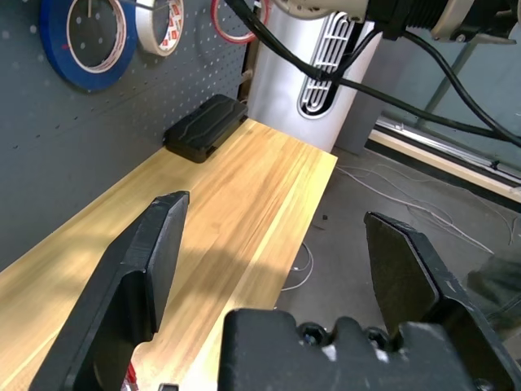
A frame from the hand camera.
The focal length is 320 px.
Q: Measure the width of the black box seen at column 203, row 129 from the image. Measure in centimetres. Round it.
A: 8 centimetres
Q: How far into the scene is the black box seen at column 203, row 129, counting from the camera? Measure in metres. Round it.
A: 0.57 metres
